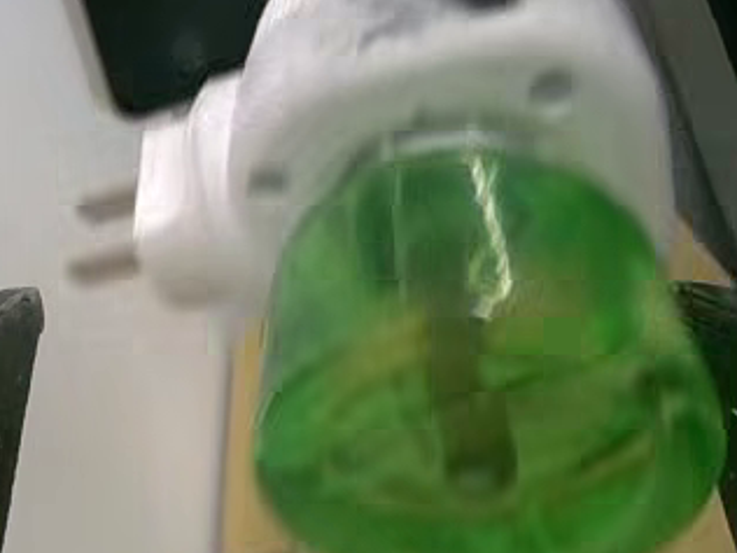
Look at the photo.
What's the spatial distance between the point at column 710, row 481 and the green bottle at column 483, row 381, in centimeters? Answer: approx 2.2 centimeters
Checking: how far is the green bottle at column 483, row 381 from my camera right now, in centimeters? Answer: Maybe 8.0 centimeters.
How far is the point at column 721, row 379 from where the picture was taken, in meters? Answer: Around 0.091 meters.
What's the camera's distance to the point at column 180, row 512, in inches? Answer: Its depth is about 18.5 inches.
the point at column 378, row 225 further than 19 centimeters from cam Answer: no
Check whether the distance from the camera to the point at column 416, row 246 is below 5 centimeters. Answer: no
